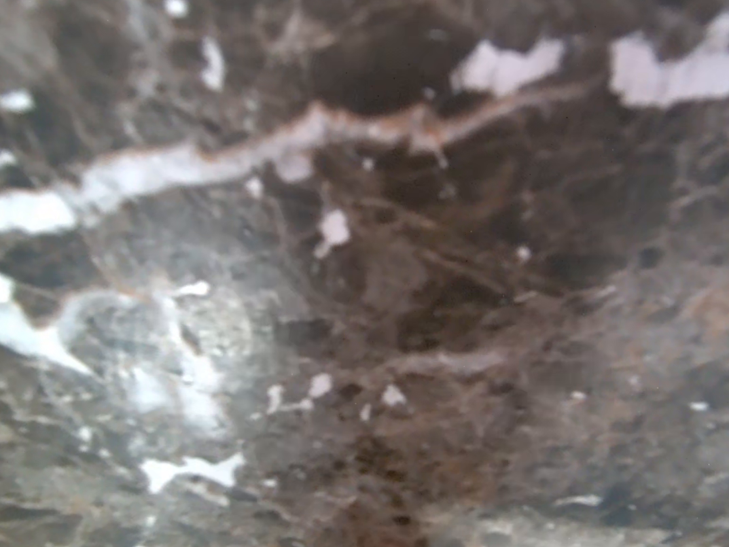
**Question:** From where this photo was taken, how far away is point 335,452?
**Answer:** Depth: 7.8 centimeters.

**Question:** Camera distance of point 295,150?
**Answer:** Estimated at 6.3 centimeters.

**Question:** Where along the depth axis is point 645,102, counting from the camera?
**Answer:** Close to 5.9 centimeters.

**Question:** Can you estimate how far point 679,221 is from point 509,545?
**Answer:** Estimated: 6.2 centimeters.

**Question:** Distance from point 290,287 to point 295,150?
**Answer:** About 1.8 centimeters, straight-line.

